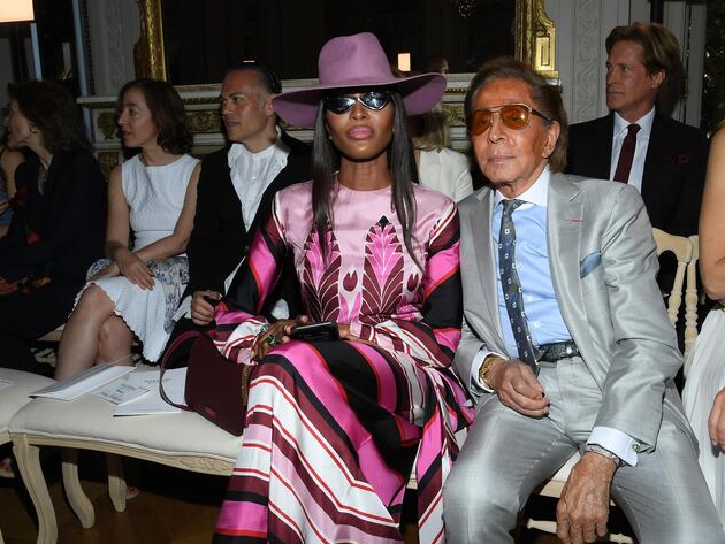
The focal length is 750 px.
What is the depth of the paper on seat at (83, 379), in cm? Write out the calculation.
Opposite edges: (31, 395), (134, 368)
Physical span ≈ 38.5 cm
Span in the image = √((134 − 31)² + (395 − 368)²) = 106 px
Distance = focal length × physical span ÷ span in the image = 750 × 38.5 ÷ 106 = 272.4 cm
